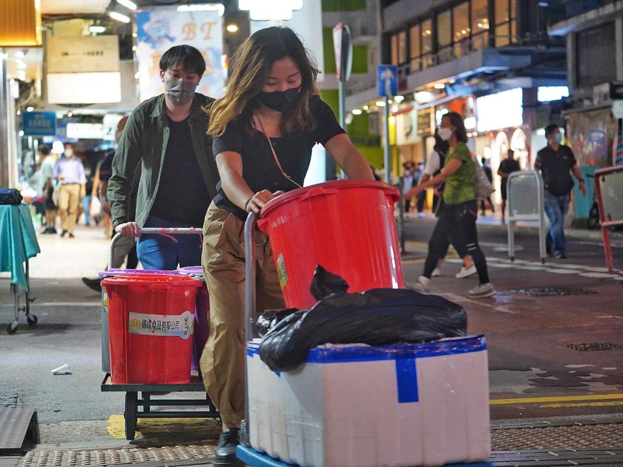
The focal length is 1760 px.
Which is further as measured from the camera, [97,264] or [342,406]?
[97,264]

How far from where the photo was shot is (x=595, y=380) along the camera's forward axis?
37.3ft

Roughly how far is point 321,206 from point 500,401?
4.40 meters

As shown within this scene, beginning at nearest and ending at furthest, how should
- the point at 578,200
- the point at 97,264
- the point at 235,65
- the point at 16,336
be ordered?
the point at 235,65, the point at 16,336, the point at 97,264, the point at 578,200

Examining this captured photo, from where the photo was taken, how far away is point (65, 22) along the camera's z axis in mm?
47747

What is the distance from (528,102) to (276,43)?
5833cm

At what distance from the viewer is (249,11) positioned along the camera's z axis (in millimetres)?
21471

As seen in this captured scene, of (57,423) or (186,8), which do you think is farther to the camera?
(186,8)

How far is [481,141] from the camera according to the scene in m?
74.1

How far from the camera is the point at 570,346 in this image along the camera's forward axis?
13.6 meters

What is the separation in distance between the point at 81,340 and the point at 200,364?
707 cm

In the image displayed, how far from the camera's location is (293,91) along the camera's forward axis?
728 cm

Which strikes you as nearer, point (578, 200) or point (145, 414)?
point (145, 414)

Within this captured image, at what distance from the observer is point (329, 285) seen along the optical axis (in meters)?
5.93

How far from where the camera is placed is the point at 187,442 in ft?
29.0

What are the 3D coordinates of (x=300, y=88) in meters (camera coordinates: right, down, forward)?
(-0.05, -0.60, 7.32)

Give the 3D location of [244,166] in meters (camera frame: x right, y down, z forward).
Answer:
(-0.28, -0.28, 7.41)

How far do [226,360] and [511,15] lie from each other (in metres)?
60.3

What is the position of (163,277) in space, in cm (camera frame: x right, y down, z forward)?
(-72, 22, 857)

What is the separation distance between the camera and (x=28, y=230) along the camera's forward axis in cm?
1527

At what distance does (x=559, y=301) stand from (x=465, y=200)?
187 cm

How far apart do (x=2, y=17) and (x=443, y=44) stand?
55825 mm

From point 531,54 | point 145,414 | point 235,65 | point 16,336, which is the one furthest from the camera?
point 531,54
